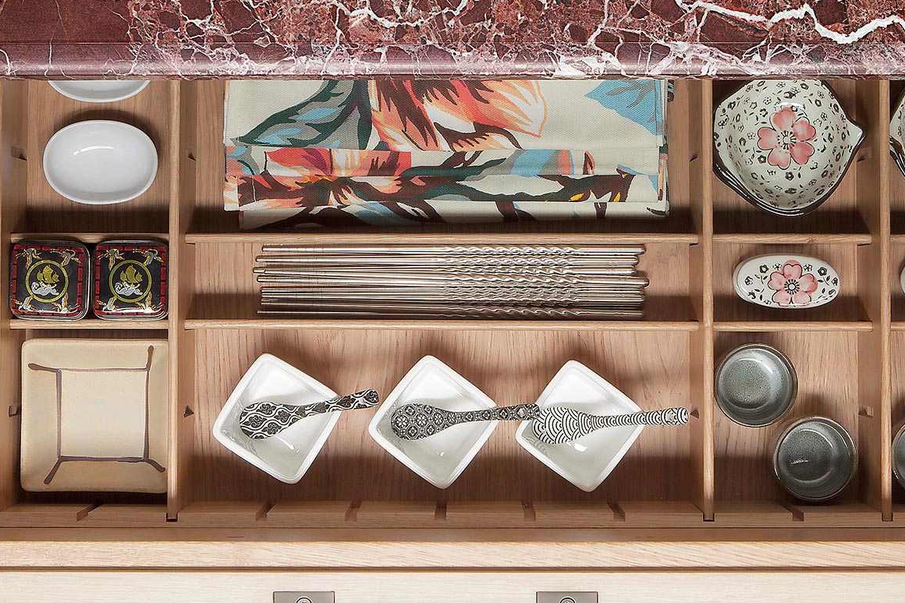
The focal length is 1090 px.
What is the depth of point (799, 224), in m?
0.678
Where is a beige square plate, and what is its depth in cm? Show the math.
Position in the image: (92, 416)
Edges: (86, 492), (98, 340)
Apparent size = sqrt((98 - 86)**2 + (492 - 340)**2) = 152 px
Real size ~ 9.4 cm
Depth = focal length * real size / apparent size = 1090 * 9.4 / 152 = 67.4 cm
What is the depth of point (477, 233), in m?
0.640
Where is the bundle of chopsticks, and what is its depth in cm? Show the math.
Position in the image: (449, 280)
Edges: (253, 276), (645, 284)
Apparent size = sqrt((645 - 253)**2 + (284 - 276)**2) = 392 px
Real size ~ 23.3 cm
Depth = focal length * real size / apparent size = 1090 * 23.3 / 392 = 64.8 cm
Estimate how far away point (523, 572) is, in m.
0.599
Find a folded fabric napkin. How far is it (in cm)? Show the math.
Position in the image: (448, 152)
Edges: (228, 152), (663, 148)
Apparent size = sqrt((663 - 228)**2 + (152 - 148)**2) = 435 px
Real size ~ 25.3 cm
Depth = focal length * real size / apparent size = 1090 * 25.3 / 435 = 63.4 cm
